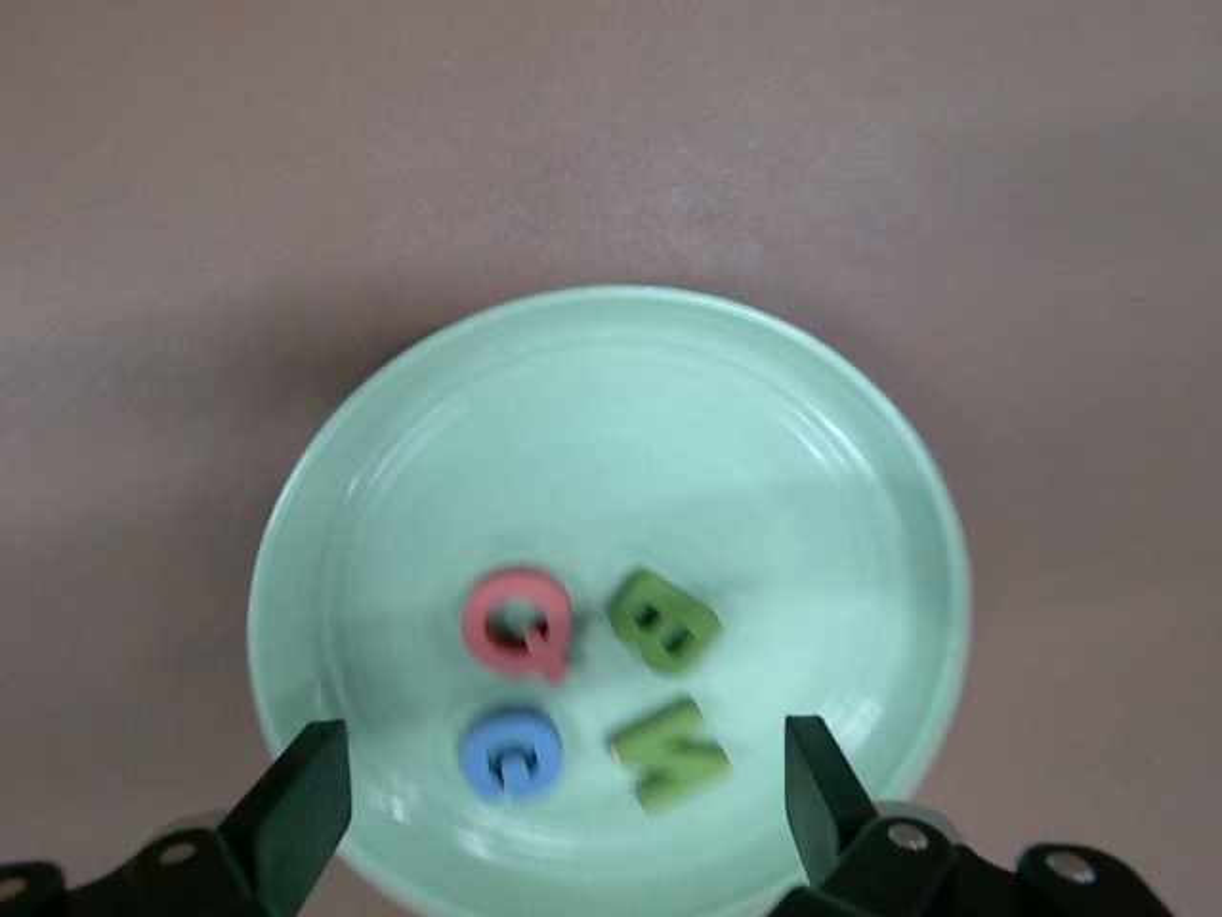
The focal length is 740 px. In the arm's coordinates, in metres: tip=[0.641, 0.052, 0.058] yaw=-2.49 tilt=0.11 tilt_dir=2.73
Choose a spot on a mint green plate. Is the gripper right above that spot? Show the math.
Mint green plate: pixel (592, 434)
Spot straight below the gripper: (566, 622)
Offset right in the picture ≈ 0.008 m
Offset up in the picture ≈ 0.055 m
Picture right, in the arm's axes = (cos(yaw), sin(yaw)) = (cos(-2.49), sin(-2.49)) = (-0.795, -0.606)
Picture up, in the arm's axes = (-sin(yaw), cos(yaw)) = (0.606, -0.795)
Move = offset right × picture right + offset up × picture up = 0.008 × (-0.795, -0.606) + 0.055 × (0.606, -0.795) = (0.027, -0.049) m
Target = tip + move = (0.641, 0.052) + (0.027, -0.049) = (0.668, 0.003) m
Length of the move = √(0.027² + (-0.049)²) = 0.056 m
Lined up (within 0.02 m)? 0.056 ≥ 0.02, so no
